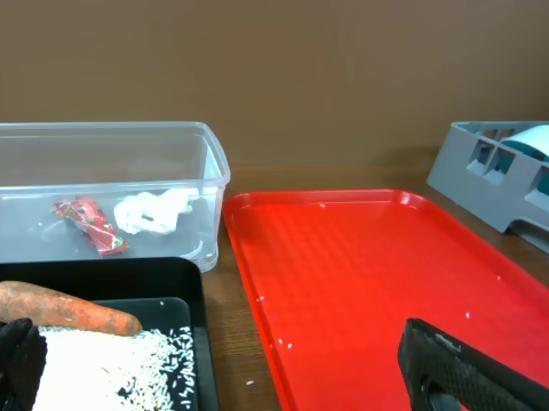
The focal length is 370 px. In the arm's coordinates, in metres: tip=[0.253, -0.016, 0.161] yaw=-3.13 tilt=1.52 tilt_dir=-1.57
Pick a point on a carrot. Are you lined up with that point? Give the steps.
Carrot: pixel (62, 308)
Where the gripper would land if lowered straight down: below the picture
Error right in the picture: about -0.120 m
Error up in the picture: about 0.154 m
Picture right, in the arm's axes = (cos(yaw), sin(yaw)) = (cos(-3.13), sin(-3.13)) = (-1.000, -0.012)
Picture up, in the arm's axes = (-sin(yaw), cos(yaw)) = (0.012, -1.000)
Move = error right * picture right + error up * picture up = -0.120 * (-1.000, -0.012) + 0.154 * (0.012, -1.000) = (0.122, -0.153) m
New position = tip + move = (0.253, -0.016) + (0.122, -0.153) = (0.375, -0.169) m
Length of the move = sqrt(0.122^2 + (-0.153)^2) = 0.196 m
Lined up (within 0.02 m)? 0.196 >= 0.02, so no
